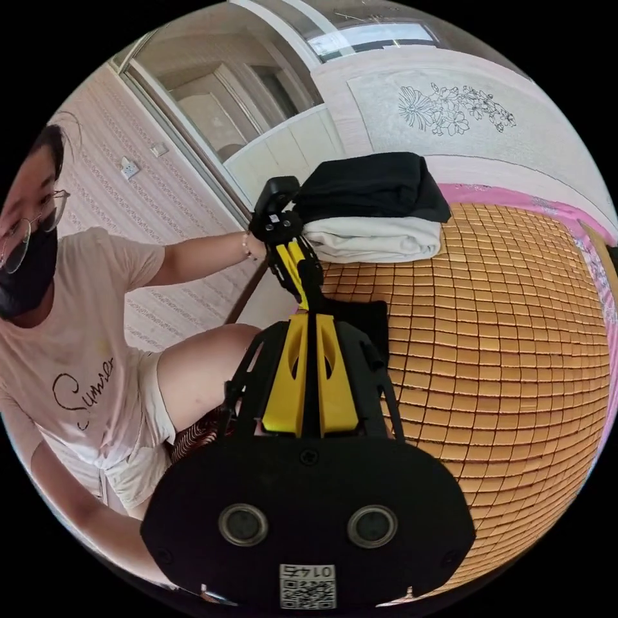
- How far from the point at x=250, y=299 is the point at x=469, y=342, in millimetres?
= 1412
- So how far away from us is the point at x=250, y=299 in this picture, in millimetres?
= 1415
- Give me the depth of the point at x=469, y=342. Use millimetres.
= 239
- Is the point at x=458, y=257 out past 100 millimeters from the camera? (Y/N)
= Y
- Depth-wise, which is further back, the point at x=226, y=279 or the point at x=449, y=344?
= point at x=226, y=279
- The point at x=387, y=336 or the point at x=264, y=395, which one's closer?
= point at x=264, y=395
